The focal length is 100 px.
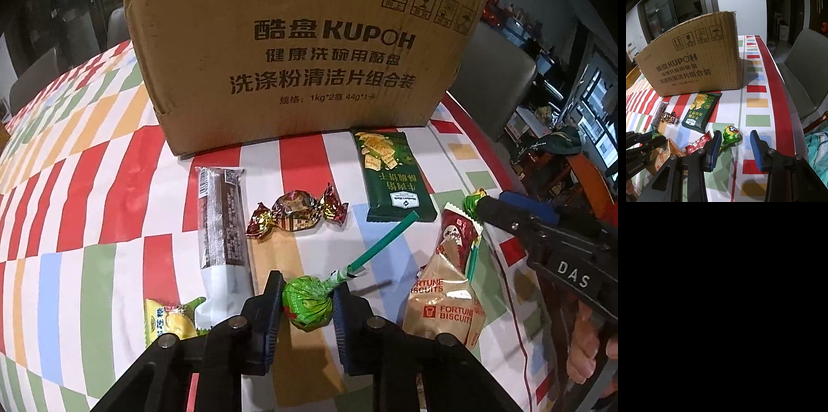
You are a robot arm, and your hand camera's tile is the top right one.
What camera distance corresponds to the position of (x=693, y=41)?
11.5 centimetres

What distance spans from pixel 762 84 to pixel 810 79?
0.44 metres

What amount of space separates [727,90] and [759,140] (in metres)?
0.13

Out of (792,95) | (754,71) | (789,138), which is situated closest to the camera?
(789,138)

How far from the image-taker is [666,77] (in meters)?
0.17

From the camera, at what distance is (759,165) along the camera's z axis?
0.06m

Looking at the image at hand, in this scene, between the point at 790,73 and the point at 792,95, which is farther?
the point at 790,73

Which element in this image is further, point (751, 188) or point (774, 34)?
point (774, 34)

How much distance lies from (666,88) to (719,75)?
14.3 cm

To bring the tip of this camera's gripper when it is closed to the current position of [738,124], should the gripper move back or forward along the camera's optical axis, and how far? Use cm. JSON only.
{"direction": "forward", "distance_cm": 2.4}

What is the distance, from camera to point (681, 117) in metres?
0.18

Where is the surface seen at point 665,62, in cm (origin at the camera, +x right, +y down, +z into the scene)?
(-11.9, -7.3, 14.5)

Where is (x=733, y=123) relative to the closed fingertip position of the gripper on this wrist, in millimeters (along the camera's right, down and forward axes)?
(-2, -8, 27)

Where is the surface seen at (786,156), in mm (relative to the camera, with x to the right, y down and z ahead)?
(52, 49, 61)

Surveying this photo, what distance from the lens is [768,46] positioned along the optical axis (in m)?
1.46

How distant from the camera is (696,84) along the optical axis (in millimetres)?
188

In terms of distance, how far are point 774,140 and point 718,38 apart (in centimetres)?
16.7

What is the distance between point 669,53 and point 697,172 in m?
0.17

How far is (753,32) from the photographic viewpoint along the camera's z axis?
1.01 metres

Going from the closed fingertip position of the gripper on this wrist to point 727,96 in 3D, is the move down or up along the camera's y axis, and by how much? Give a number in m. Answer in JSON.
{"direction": "up", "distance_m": 0.055}

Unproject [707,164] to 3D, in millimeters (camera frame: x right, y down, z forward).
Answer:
(-17, 51, 64)

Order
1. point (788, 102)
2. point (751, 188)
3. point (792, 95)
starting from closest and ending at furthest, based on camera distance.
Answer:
point (751, 188), point (788, 102), point (792, 95)

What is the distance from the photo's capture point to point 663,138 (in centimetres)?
14.3

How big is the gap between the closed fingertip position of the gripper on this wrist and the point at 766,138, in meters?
0.05

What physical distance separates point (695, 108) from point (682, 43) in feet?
0.39

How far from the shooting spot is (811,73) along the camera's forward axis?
1.178 feet
